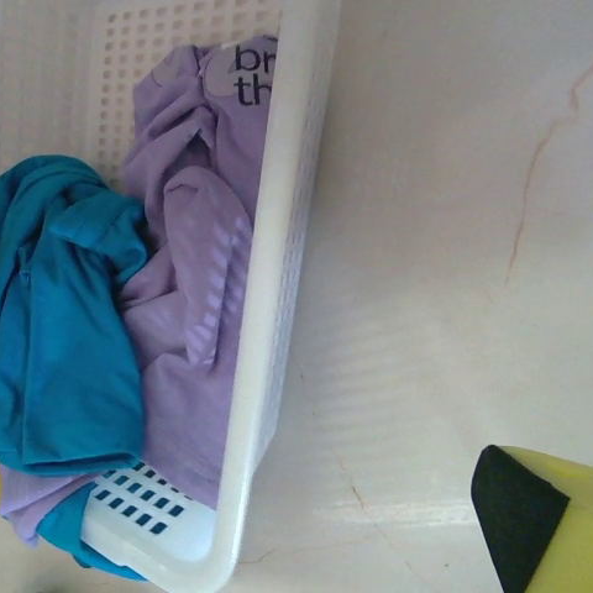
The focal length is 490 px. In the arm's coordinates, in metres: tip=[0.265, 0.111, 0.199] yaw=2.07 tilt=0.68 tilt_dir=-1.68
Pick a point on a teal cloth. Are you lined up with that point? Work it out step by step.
Teal cloth: pixel (33, 377)
Where the gripper would land, going straight down: (437, 334)
Offset right in the image: about -0.187 m
Offset up in the image: about -0.028 m
Image right, in the arm's axes = (cos(yaw), sin(yaw)) = (cos(2.07), sin(2.07)) = (-0.479, 0.878)
Image up, in the arm's axes = (-sin(yaw), cos(yaw)) = (-0.878, -0.479)
Move = offset right * image right + offset up * image up = -0.187 * (-0.479, 0.878) + (-0.028) * (-0.878, -0.479) = (0.114, -0.151) m
Goal = tip + move = (0.265, 0.111) + (0.114, -0.151) = (0.379, -0.040) m
Length of the move = sqrt(0.114^2 + (-0.151)^2) = 0.189 m
Lined up (within 0.02 m)? 0.189 >= 0.02, so no
